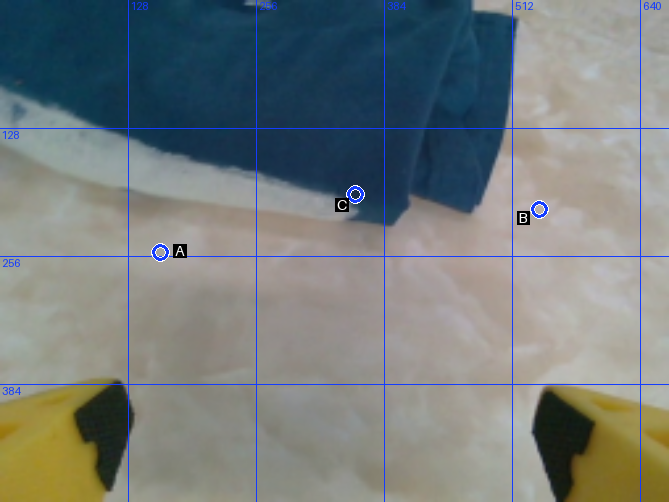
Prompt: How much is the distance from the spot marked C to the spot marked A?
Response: roughly 9.7 cm

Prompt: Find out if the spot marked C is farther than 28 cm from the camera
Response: no

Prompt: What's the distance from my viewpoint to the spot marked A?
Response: roughly 19.6 cm

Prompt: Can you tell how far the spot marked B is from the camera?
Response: roughly 22.3 cm

